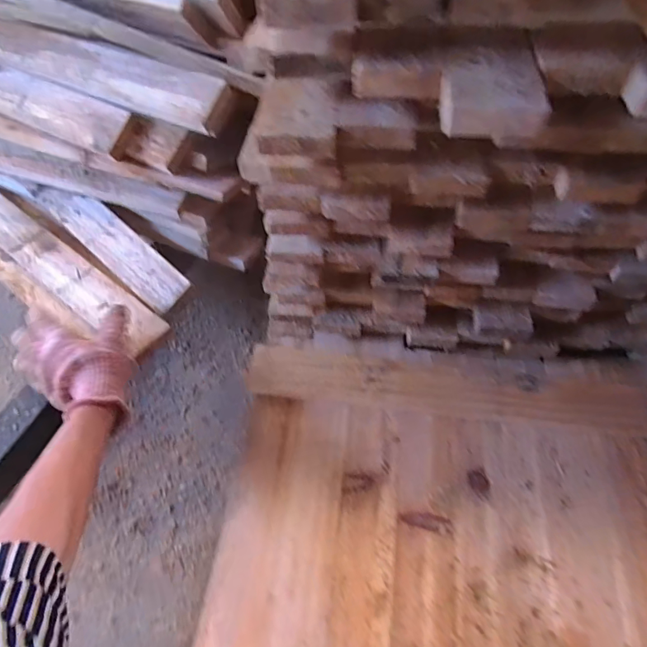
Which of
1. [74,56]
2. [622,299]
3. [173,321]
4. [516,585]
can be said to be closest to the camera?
[516,585]

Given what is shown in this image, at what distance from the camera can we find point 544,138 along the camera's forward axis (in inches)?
13.20

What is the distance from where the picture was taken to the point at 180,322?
2.765ft

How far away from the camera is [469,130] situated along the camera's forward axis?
28.9 cm

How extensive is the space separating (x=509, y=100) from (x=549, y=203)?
0.135 m

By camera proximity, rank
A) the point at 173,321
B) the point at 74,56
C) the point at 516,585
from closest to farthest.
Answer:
the point at 516,585 → the point at 74,56 → the point at 173,321

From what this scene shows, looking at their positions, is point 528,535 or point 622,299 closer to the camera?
point 528,535

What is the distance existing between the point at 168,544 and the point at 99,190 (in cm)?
52.1

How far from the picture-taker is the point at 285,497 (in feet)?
1.490

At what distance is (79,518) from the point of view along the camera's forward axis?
33.7 centimetres

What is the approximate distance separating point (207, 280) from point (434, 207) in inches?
22.53

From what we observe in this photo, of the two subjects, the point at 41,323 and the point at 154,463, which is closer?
the point at 41,323

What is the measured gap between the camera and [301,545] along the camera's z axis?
1.398 feet

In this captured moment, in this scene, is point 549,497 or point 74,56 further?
point 74,56

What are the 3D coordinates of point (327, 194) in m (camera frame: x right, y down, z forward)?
(0.005, -0.116, 0.403)

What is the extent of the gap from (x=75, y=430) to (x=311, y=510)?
0.804 ft

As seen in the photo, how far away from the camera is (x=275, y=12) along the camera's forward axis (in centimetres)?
29.8

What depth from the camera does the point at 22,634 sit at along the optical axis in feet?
0.777

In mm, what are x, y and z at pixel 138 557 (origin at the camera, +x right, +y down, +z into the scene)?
(-269, 343, 597)

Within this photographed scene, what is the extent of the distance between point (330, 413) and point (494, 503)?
20.6 centimetres

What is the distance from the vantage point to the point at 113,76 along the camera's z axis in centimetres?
58.2

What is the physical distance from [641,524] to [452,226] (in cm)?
37.0

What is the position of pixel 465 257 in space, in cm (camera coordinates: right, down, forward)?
(14.9, -6.6, 44.6)
